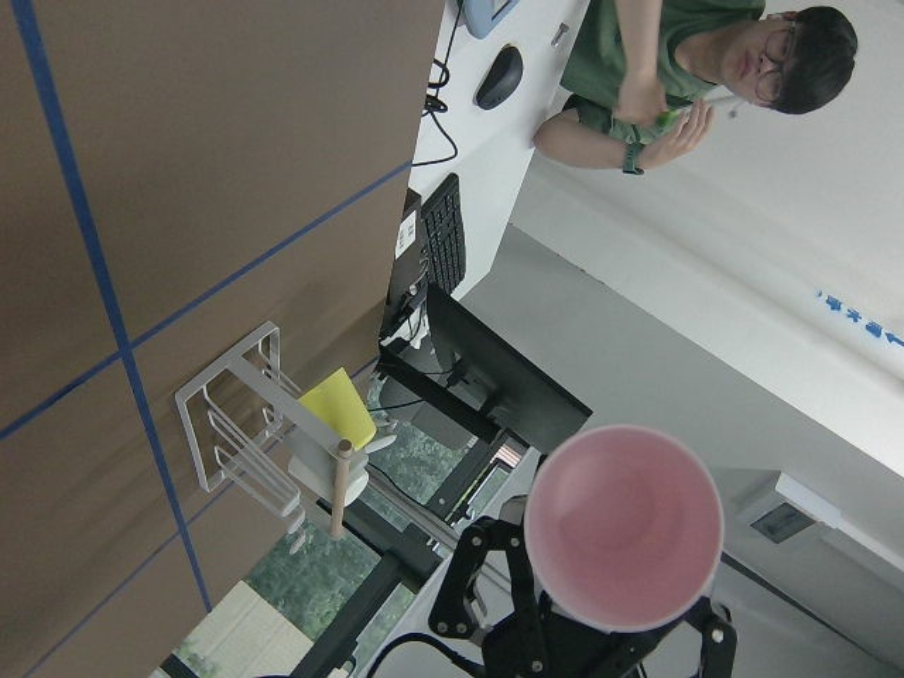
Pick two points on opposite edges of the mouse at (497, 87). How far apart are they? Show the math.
Actual size ~ 10.2 cm
Opposite edges: (485, 109), (517, 52)
Size in pixels = sqrt((517 - 485)**2 + (109 - 52)**2) = 65 px
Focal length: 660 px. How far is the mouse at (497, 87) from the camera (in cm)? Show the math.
Depth = focal length * actual size / size in pixels = 660 * 10.2 / 65 = 103.6 cm
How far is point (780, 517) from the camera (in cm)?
246.3
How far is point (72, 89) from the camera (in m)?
0.375
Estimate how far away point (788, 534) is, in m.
2.493
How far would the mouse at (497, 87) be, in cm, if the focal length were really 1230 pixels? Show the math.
Depth = focal length * actual size / size in pixels = 1230 * 10.2 / 65 = 193.0 cm
